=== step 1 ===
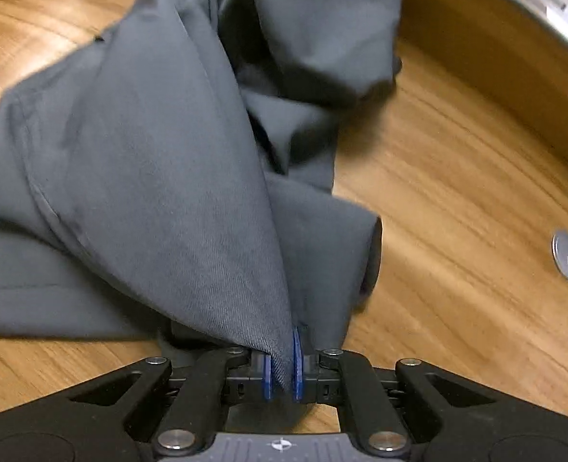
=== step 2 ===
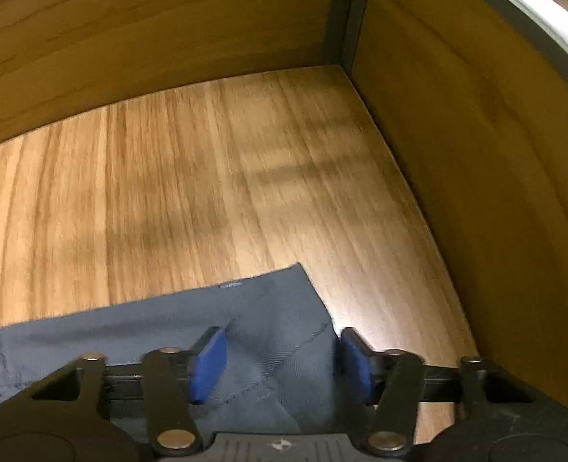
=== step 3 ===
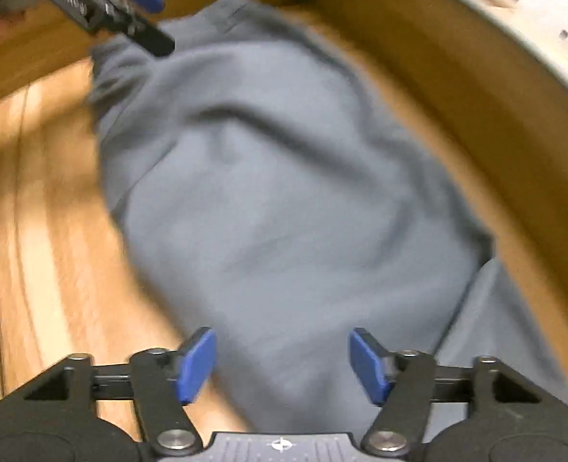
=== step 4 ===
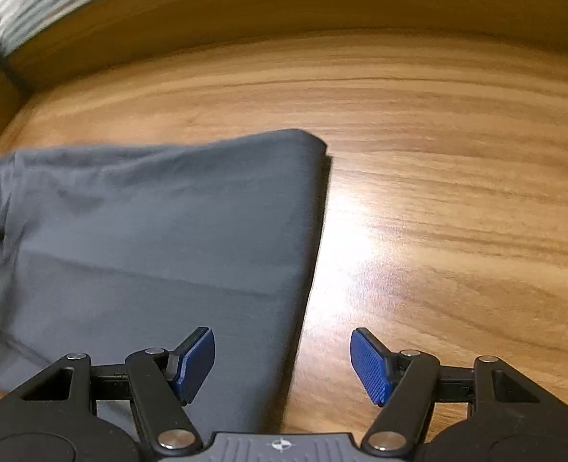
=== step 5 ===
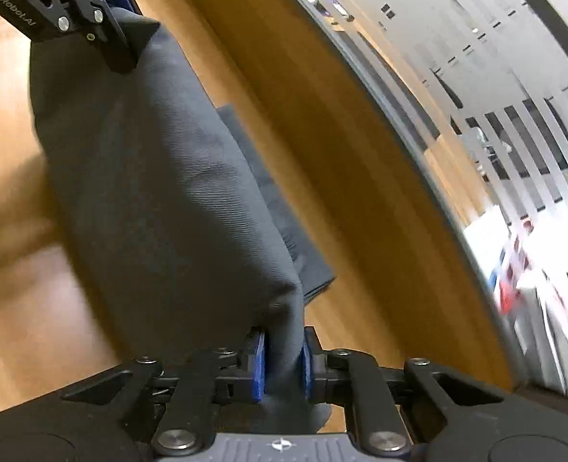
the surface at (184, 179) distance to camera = 157 mm.
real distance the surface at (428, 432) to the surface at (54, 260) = 265 mm.
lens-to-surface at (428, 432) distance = 66 mm.
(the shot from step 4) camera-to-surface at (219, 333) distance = 212 mm.
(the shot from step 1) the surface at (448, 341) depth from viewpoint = 261 mm.
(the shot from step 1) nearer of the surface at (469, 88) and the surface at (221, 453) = The surface at (221, 453).
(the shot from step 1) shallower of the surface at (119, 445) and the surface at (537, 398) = The surface at (119, 445).
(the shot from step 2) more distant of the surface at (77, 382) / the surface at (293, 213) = The surface at (293, 213).
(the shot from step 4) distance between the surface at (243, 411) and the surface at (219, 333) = 51 mm.
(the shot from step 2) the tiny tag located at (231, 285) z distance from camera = 173 mm.
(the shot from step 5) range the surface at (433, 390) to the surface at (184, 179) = 131 mm.
